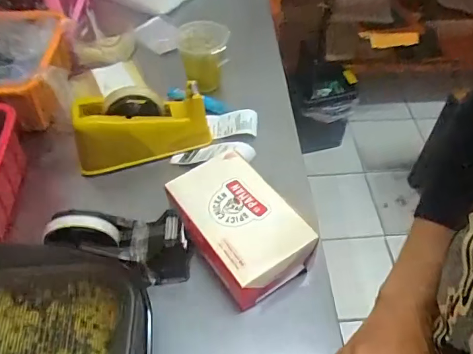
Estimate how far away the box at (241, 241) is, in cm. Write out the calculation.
Opposite edges: (201, 163), (286, 282)
Physical size ≈ 18.3 cm
Size in the image = √((286 − 201)² + (282 − 163)²) = 146 px
Focal length ≈ 420 px
Depth = focal length × physical size / size in the image = 420 × 18.3 / 146 = 52.6 cm
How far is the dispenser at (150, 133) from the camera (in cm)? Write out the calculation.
Opposite edges: (75, 139), (205, 112)
Physical size ≈ 20.0 cm
Size in the image = √((205 − 75)² + (139 − 112)²) = 133 px
Depth = focal length × physical size / size in the image = 420 × 20.0 / 133 = 63.2 cm
